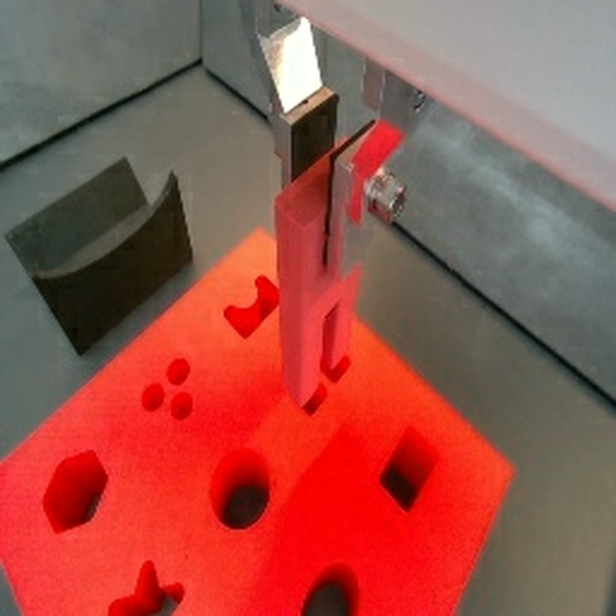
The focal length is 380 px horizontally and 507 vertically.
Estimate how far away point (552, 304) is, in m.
0.32
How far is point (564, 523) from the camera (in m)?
0.26
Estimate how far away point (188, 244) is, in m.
0.35
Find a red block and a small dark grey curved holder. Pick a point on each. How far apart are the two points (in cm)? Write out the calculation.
Red block: at (184, 472), depth ≈ 22.2 cm
Small dark grey curved holder: at (95, 280), depth ≈ 29.4 cm
Difference in the image plane ≈ 12.9 cm
Depth difference = 29.4 - 22.2 = 7.2 cm
Straight-line distance = sqrt(difference in the image plane^2 + depth difference^2) = sqrt(12.9^2 + 7.2^2) = 14.8 cm
